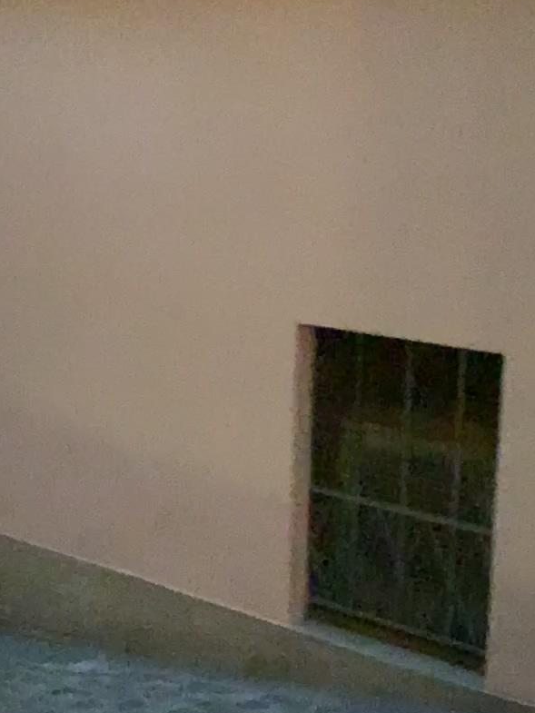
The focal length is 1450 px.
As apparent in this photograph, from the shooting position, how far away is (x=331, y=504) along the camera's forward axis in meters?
4.45

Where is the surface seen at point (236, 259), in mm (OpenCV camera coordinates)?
(-92, -293, 4444)

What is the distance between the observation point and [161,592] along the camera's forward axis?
481 cm

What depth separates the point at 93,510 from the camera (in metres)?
5.02

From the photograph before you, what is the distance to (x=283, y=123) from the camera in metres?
4.27

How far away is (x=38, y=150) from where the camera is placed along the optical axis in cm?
504

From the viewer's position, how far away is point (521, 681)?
12.6ft

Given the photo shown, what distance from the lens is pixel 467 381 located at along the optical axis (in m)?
3.94

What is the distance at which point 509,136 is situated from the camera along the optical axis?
374cm

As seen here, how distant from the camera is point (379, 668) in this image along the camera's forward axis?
4.30 meters
